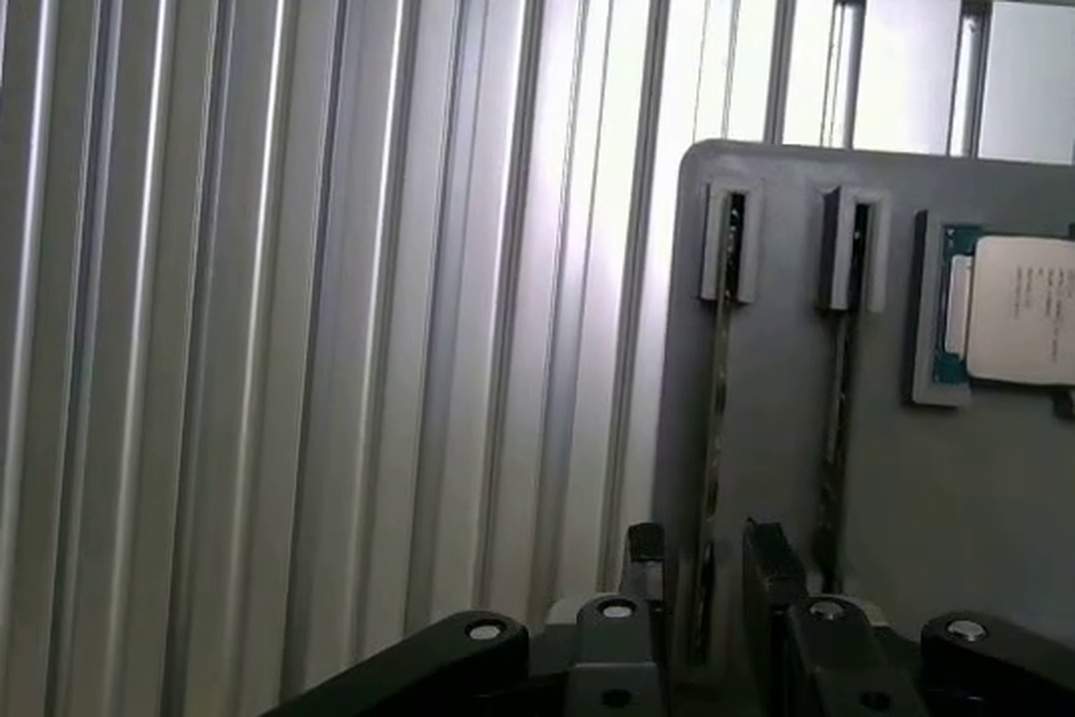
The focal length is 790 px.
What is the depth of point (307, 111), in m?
0.257
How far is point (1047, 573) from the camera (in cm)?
23.9
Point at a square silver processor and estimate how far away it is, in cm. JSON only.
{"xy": [1033, 323], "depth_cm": 22.5}
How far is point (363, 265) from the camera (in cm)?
25.6
